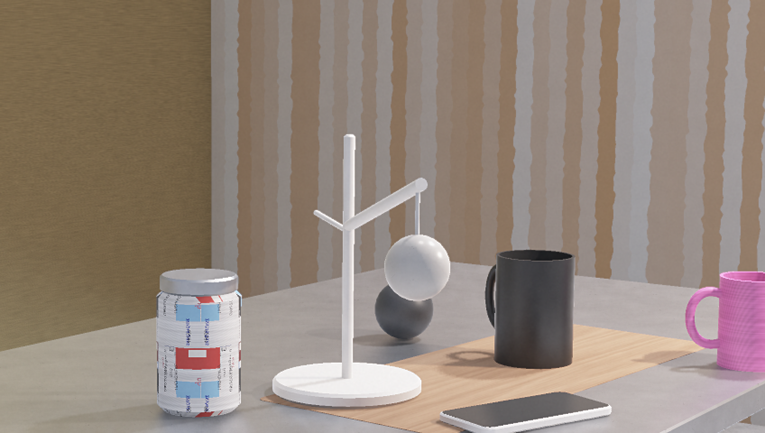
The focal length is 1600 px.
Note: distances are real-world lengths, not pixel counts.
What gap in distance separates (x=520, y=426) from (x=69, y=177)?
4032 millimetres

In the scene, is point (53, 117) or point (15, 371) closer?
point (15, 371)

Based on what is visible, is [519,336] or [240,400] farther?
[519,336]

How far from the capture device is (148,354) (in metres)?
1.716

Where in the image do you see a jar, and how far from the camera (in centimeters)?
(198, 342), 143.4 centimeters

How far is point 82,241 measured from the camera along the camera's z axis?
5336 mm

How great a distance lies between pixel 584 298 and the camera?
2095mm

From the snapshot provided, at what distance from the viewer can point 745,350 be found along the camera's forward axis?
1.663m

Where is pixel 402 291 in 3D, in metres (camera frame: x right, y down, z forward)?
(0.017, 0.064, 1.361)

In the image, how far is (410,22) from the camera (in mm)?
5389

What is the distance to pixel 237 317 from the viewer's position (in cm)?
145.8

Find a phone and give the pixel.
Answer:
(525, 413)

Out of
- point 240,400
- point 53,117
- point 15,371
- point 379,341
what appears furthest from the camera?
point 53,117

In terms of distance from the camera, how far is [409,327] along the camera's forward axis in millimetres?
1784

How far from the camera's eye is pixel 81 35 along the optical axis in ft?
17.253

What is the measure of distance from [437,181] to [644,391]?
383.6cm

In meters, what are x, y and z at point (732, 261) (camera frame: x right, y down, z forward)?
(1.062, 0.136, 4.872)

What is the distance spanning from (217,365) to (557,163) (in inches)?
149.10

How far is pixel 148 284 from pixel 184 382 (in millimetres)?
4252
